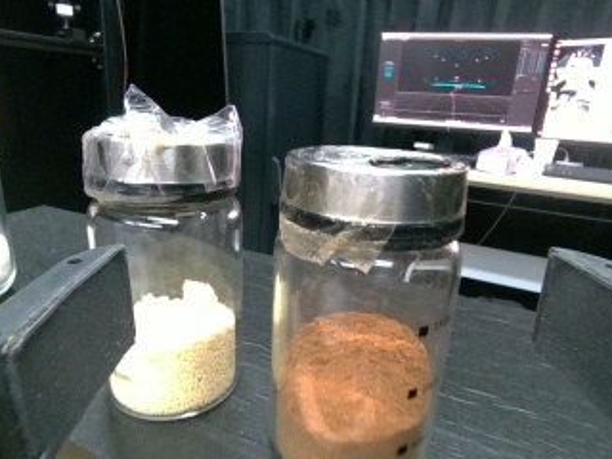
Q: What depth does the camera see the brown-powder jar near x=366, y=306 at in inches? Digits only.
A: 4.4
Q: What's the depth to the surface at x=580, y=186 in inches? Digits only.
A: 49.0
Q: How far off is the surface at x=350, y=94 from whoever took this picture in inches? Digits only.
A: 79.6
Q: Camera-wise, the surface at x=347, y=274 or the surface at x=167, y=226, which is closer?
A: surface at x=347, y=274
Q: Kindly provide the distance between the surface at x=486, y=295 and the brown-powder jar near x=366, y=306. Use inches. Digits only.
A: 81.6
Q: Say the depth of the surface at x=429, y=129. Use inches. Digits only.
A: 66.2
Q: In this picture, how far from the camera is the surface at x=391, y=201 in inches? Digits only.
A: 4.1
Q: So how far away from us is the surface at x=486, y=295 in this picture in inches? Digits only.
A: 78.2
